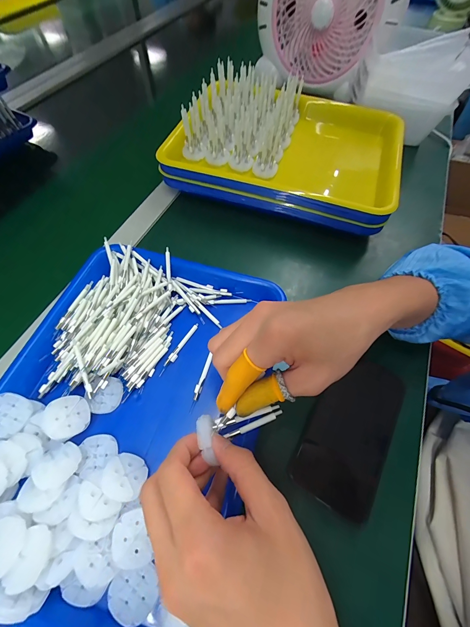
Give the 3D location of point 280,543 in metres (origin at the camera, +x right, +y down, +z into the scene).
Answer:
(0.026, 0.131, 0.152)

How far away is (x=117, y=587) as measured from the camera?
0.649ft

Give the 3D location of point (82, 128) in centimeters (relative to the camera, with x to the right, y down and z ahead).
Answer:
(-81.1, -98.4, 142.3)

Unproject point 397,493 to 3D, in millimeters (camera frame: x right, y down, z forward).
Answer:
(159, 177, 263)

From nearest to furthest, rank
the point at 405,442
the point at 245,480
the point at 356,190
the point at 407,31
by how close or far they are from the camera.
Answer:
the point at 245,480, the point at 405,442, the point at 407,31, the point at 356,190

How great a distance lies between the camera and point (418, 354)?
283mm

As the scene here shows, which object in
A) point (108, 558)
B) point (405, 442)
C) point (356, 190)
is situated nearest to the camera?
point (108, 558)

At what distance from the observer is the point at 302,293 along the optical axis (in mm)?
345

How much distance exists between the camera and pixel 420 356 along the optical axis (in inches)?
11.07

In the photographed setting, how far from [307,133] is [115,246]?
15.84 inches

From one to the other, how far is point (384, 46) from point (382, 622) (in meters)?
0.70

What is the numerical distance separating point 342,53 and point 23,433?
677 mm

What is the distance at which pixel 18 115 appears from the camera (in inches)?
19.00

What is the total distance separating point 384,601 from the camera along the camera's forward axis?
0.736ft

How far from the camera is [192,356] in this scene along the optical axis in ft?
0.96

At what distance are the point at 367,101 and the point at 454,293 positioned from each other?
0.37 m

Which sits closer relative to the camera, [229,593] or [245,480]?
[229,593]

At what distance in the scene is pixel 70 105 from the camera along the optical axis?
1324 millimetres

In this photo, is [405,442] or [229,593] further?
[405,442]

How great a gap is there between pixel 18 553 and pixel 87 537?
0.146 ft

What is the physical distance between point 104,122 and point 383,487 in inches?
71.41

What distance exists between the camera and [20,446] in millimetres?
227
